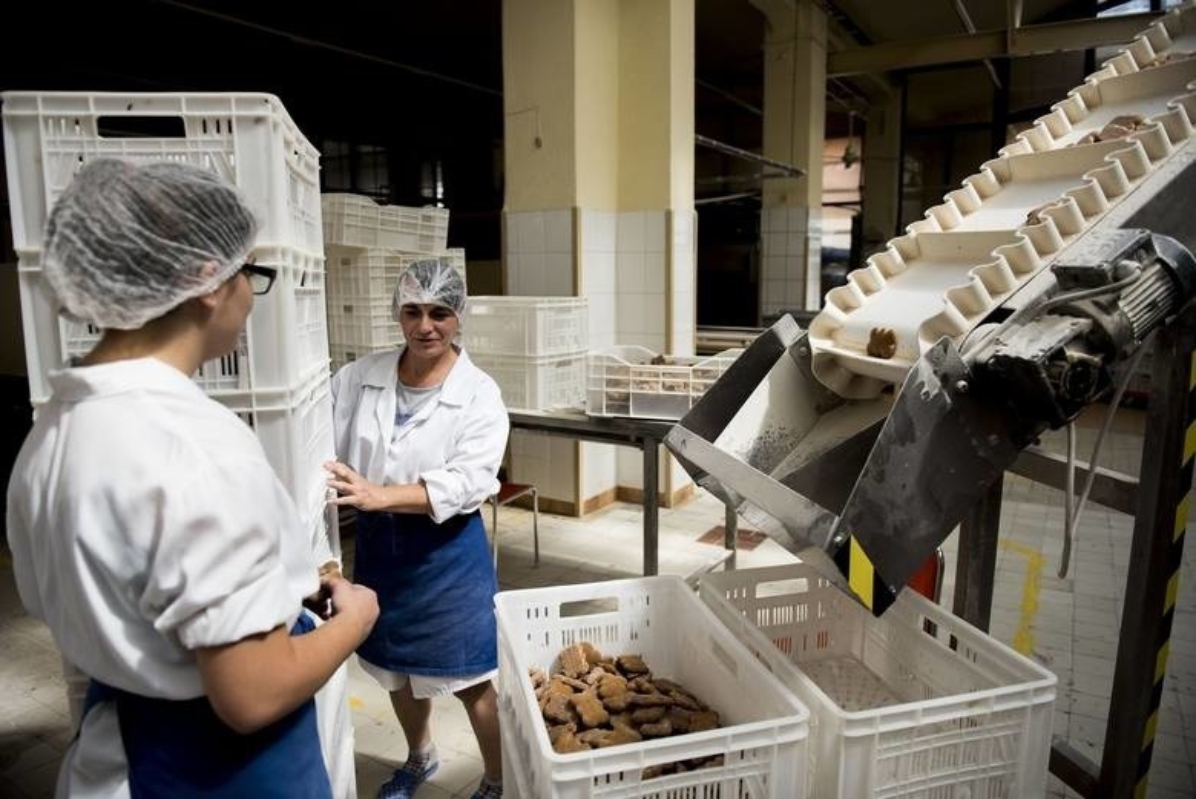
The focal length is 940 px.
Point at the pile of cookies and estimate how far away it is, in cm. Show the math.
Location: (614, 703)
Endpoints: (532, 686), (718, 724)
Size in pixels = √((718 − 532)² + (724 − 686)²) = 190 px
True size ≈ 37.7 cm
Depth = focal length × true size / size in pixels = 940 × 37.7 / 190 = 186.5 cm
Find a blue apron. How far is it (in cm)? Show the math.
Location: (216, 747)
Endpoints: (85, 713), (321, 762)
Size in pixels = √((321 − 85)² + (762 − 713)²) = 241 px
True size ≈ 34.5 cm
Depth = focal length × true size / size in pixels = 940 × 34.5 / 241 = 134.6 cm
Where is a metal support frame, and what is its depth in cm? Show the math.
Location: (1143, 572)
Endpoints: (1083, 793), (1189, 305)
Size in pixels = √((1189 − 1083)² + (793 − 305)²) = 499 px
True size ≈ 98.7 cm
Depth = focal length × true size / size in pixels = 940 × 98.7 / 499 = 185.9 cm
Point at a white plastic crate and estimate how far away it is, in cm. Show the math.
Location: (253, 358)
Endpoints: (26, 333), (327, 330)
Size in pixels = √((327 − 26)² + (333 − 330)²) = 301 px
True size ≈ 55.6 cm
Depth = focal length × true size / size in pixels = 940 × 55.6 / 301 = 173.6 cm
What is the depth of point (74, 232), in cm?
125.2
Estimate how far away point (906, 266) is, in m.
1.913
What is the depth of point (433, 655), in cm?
232.7
